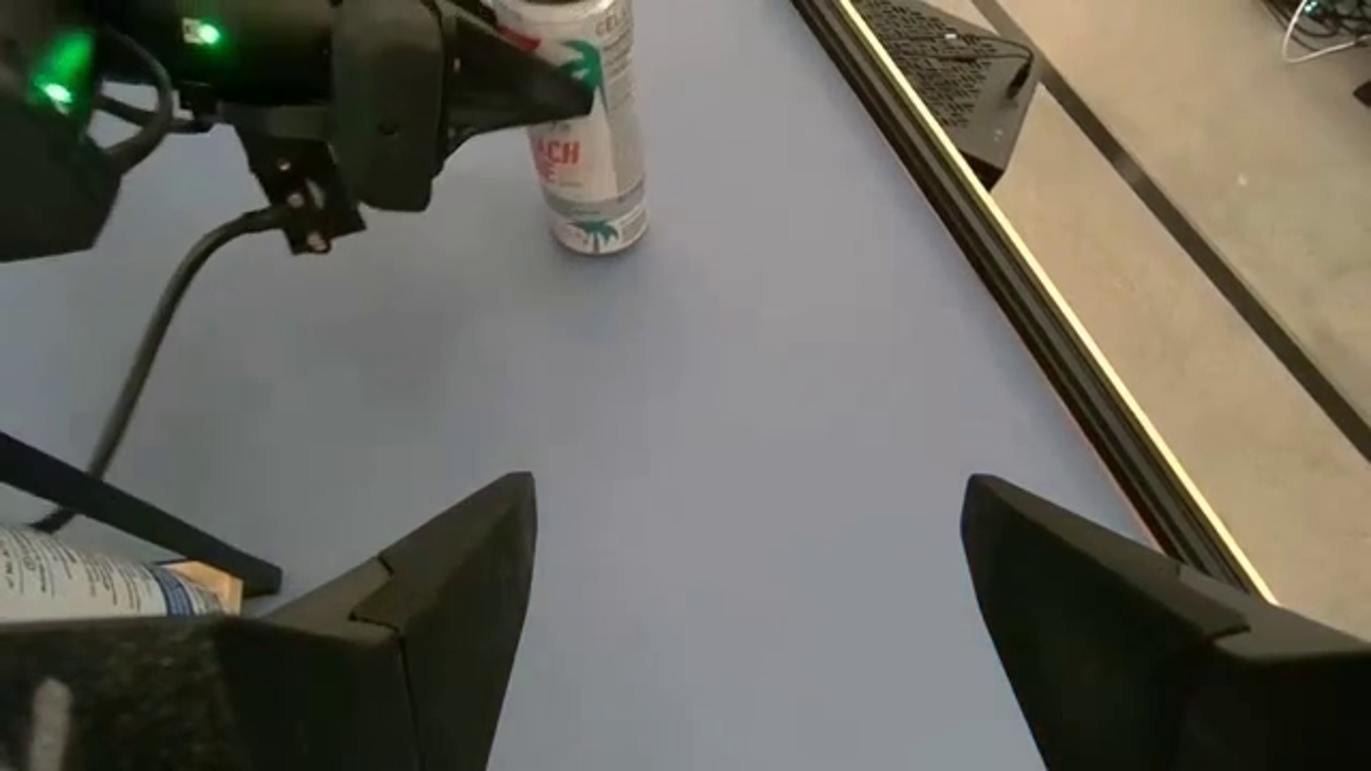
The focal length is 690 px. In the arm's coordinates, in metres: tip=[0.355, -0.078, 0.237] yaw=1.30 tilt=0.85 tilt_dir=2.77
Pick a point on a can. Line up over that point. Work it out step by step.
Can: at (579, 33)
Going straight down, the gripper lands at: (662, 662)
Gap right in the picture ≈ -0.049 m
Gap up in the picture ≈ 0.220 m
Picture right, in the arm's axes = (cos(yaw), sin(yaw)) = (cos(1.30), sin(1.30)) = (0.267, 0.964)
Picture up, in the arm's axes = (-sin(yaw), cos(yaw)) = (-0.964, 0.267)
Move = gap right × picture right + gap up × picture up = -0.049 × (0.267, 0.964) + 0.220 × (-0.964, 0.267) = (-0.225, 0.012) m
Target = tip + move = (0.355, -0.078) + (-0.225, 0.012) = (0.130, -0.066) m
Distance to move = √((-0.225)² + 0.012²) = 0.225 m
Lined up already (within 0.02 m)? 0.225 ≥ 0.02, so no
